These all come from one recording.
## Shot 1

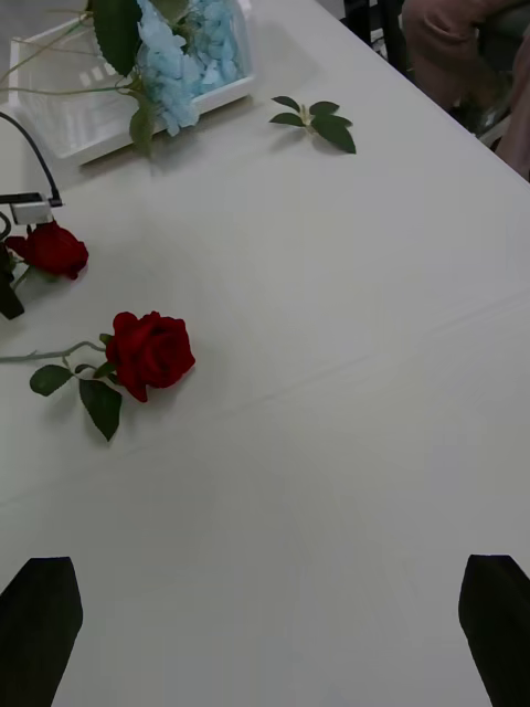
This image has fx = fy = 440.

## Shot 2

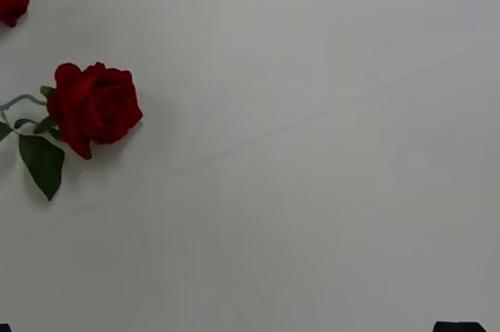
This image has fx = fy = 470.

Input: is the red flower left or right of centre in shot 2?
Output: Left.
